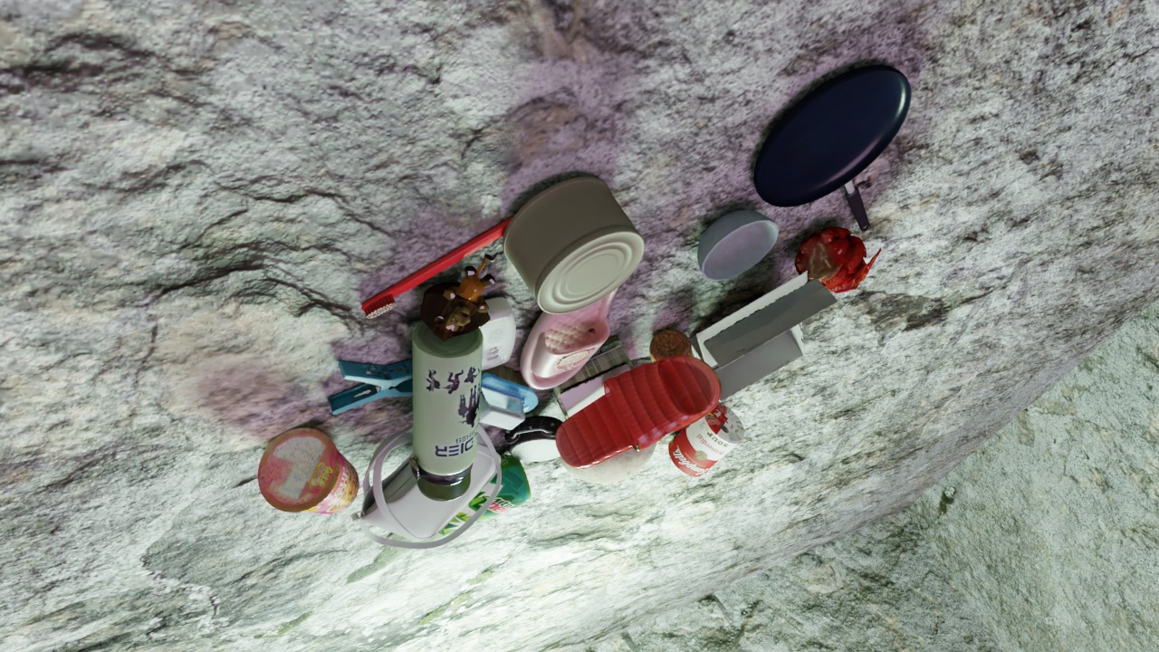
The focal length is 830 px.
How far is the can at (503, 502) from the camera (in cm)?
124.1
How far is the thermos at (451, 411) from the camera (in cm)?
94.8
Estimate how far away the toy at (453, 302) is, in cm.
85.1
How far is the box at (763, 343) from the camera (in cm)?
118.8
